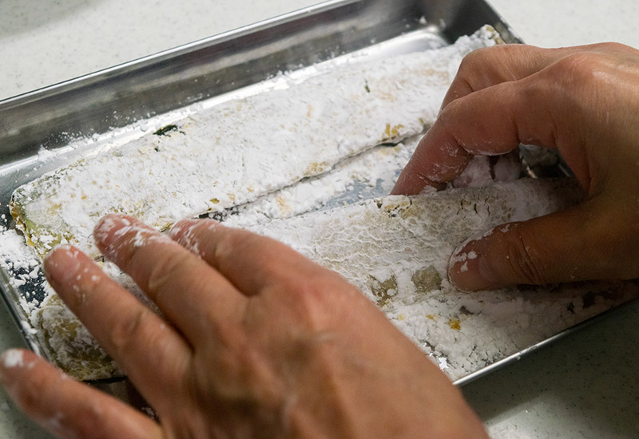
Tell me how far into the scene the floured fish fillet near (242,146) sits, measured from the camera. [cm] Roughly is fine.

Estimated at 29 cm.

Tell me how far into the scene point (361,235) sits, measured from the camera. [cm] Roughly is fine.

Estimated at 26 cm.

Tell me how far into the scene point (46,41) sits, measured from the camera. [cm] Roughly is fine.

Estimated at 33 cm.

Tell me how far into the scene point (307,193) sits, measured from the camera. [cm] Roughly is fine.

Estimated at 29 cm.

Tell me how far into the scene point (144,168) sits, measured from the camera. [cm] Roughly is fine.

Estimated at 28 cm.

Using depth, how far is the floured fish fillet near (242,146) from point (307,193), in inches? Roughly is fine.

It comes to 1 in.

